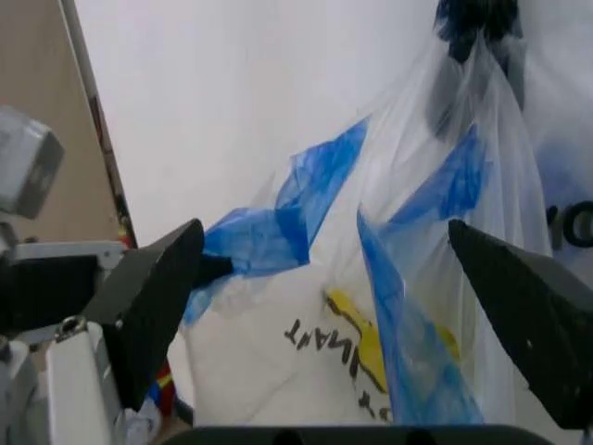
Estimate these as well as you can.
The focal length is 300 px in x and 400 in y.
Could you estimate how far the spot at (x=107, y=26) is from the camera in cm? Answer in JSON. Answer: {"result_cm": 61.7}
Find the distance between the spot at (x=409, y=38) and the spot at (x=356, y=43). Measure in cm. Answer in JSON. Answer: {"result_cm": 5.7}
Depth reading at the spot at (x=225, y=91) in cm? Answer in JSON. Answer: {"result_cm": 46.3}
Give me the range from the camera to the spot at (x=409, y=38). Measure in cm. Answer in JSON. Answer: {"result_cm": 29.6}
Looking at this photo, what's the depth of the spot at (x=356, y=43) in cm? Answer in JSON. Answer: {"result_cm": 32.9}
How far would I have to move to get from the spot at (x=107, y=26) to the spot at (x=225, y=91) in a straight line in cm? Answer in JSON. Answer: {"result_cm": 35.5}
